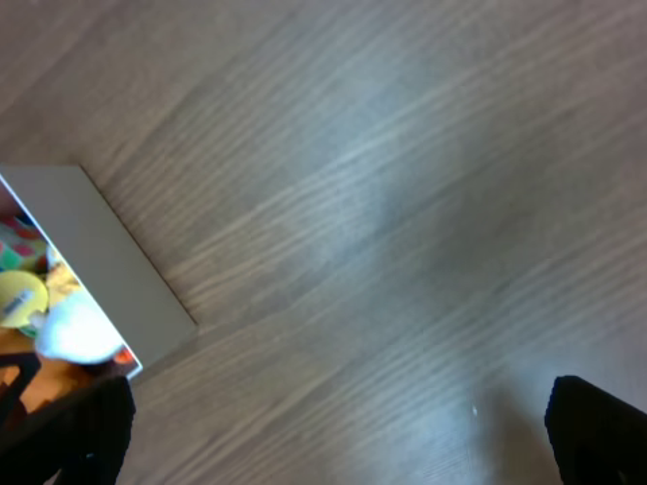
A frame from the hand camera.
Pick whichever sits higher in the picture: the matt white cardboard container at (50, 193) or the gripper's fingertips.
the matt white cardboard container at (50, 193)
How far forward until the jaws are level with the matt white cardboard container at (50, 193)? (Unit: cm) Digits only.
27
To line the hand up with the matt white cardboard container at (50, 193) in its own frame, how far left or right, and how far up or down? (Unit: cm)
23 to the left / 4 down
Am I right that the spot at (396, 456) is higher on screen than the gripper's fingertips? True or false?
false
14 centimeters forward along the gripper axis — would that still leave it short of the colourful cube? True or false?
true
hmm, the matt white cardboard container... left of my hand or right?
left
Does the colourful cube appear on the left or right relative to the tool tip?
left
